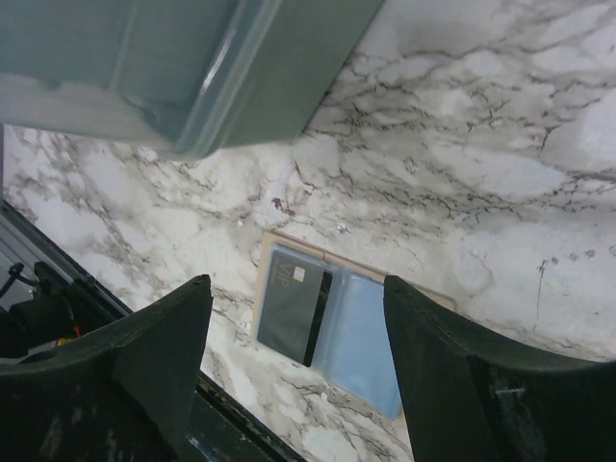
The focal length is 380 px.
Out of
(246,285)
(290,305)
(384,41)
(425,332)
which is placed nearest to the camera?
(425,332)

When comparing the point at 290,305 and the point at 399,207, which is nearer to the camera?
the point at 399,207

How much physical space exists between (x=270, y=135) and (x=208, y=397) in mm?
299

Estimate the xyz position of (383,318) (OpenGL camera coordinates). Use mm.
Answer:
(52, -60, -268)

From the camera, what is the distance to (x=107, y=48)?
0.141 meters

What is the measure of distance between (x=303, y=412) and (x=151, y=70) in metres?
0.293

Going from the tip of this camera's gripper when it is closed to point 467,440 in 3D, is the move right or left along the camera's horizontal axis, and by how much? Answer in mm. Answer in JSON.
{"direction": "right", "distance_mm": 35}

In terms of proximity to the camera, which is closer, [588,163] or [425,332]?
[425,332]

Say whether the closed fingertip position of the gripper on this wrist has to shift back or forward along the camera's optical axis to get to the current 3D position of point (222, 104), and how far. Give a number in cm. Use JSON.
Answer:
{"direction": "forward", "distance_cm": 3.7}

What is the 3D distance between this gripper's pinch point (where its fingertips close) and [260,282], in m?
0.191

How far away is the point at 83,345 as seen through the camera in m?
0.082

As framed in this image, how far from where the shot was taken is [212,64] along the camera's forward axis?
0.177 m

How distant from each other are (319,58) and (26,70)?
156mm

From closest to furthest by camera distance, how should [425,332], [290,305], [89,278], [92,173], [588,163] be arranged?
[425,332] → [588,163] → [290,305] → [92,173] → [89,278]

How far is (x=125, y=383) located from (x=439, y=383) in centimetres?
6.9

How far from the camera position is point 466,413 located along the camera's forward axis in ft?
0.228

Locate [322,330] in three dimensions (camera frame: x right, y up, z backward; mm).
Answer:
(9, -75, -294)

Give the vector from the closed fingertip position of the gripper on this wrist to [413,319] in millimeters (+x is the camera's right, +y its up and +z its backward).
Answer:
(34, -4, 46)

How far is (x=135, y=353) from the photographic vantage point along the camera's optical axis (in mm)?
84

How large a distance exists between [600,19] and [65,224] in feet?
1.917

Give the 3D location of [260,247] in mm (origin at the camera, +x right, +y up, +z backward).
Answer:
(-44, -12, -330)

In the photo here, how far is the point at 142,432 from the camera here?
0.087 m

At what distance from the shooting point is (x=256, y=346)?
0.351m

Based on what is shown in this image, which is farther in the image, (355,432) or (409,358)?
(355,432)

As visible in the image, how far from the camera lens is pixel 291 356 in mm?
312

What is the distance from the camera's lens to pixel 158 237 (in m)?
0.404

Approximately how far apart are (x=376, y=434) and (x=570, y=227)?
20.6 cm
